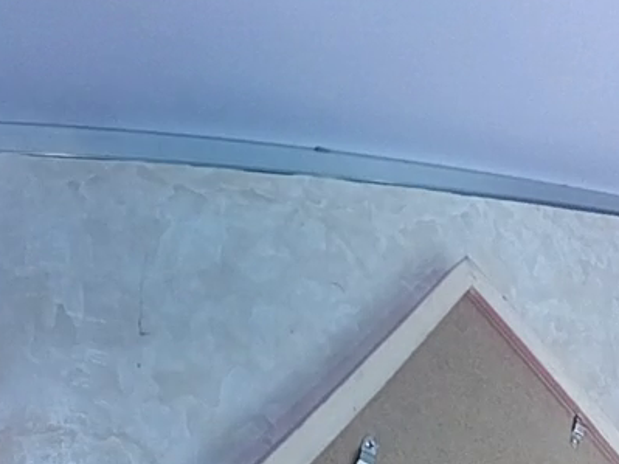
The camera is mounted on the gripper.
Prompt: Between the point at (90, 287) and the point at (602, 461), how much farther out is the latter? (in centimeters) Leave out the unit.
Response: 5.3

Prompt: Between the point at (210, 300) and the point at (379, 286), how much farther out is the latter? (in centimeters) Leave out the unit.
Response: 4.3

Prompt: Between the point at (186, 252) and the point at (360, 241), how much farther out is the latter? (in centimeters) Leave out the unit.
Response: 4.6

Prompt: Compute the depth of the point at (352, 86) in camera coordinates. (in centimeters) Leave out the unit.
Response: 29.5

